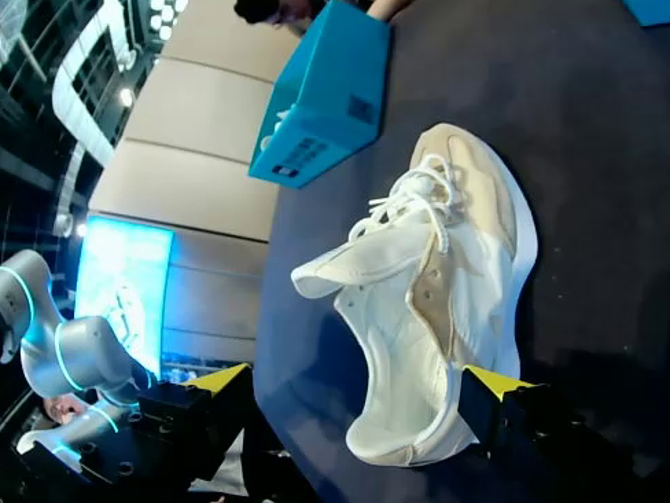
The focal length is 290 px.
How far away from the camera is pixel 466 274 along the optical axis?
16.2 cm

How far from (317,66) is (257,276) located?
5.818 feet

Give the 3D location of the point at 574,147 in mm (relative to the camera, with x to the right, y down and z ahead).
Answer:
(187, -86, 160)

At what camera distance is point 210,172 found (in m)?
1.992

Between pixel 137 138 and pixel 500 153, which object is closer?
pixel 500 153

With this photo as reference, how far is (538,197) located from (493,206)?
56 mm

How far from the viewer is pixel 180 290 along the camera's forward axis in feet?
5.728

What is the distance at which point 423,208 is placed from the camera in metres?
0.181

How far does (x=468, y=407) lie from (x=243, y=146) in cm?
238.1

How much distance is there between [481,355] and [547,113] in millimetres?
213

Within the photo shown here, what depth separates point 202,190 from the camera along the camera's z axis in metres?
1.907

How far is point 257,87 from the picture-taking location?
2178 millimetres

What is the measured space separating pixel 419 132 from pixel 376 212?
19.5 cm

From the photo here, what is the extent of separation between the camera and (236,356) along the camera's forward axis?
6.646 ft

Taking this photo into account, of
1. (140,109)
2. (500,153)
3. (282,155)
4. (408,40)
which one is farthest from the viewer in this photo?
(140,109)

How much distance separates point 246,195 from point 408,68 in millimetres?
1851

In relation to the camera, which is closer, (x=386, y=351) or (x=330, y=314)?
(x=386, y=351)

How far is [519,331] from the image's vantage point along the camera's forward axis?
18.7cm

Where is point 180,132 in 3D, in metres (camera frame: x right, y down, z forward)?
(-1.228, -0.940, 1.914)

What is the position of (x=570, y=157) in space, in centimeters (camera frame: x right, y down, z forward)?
(18.3, -7.8, 16.3)

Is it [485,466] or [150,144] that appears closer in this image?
[485,466]

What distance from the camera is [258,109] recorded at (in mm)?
2191

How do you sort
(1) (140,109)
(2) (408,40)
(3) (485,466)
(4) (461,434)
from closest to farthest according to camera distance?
(4) (461,434) → (3) (485,466) → (2) (408,40) → (1) (140,109)
